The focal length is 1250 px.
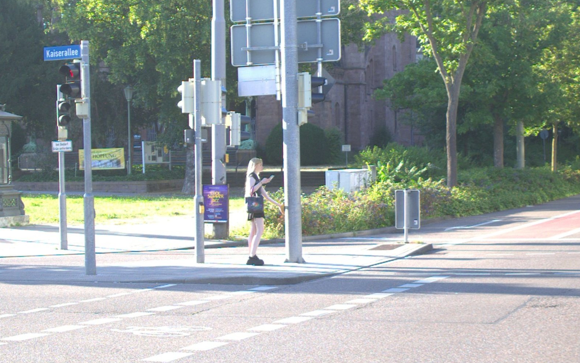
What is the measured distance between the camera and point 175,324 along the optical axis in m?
12.6

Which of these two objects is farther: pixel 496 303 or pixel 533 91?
pixel 533 91

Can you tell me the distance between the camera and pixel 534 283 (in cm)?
1687

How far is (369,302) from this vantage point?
14.8m

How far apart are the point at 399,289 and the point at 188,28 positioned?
119 feet

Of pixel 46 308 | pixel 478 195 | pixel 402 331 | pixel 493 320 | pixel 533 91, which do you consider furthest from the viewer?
pixel 533 91

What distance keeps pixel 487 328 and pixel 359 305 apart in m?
2.58

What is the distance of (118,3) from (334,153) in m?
24.0

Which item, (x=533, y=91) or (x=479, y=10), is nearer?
(x=479, y=10)

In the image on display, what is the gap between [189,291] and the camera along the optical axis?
53.9 ft

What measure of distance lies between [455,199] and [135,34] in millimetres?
20707

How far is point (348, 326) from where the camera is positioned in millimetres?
12281

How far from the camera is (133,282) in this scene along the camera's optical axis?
17830mm

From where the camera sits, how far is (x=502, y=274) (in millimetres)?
18518

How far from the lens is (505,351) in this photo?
10471 millimetres

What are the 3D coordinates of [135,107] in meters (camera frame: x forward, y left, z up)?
(61.66, 7.65, 3.61)

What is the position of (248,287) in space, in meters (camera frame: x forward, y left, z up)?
(16.98, 0.56, -1.43)

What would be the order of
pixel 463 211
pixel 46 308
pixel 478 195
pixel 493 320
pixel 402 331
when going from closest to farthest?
1. pixel 402 331
2. pixel 493 320
3. pixel 46 308
4. pixel 463 211
5. pixel 478 195

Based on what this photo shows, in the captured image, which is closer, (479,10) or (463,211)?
(463,211)

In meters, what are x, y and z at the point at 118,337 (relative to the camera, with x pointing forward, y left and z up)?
(11.63, 1.60, -1.44)

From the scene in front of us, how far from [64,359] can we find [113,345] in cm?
97

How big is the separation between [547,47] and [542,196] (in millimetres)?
6767

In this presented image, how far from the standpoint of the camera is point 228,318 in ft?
43.0
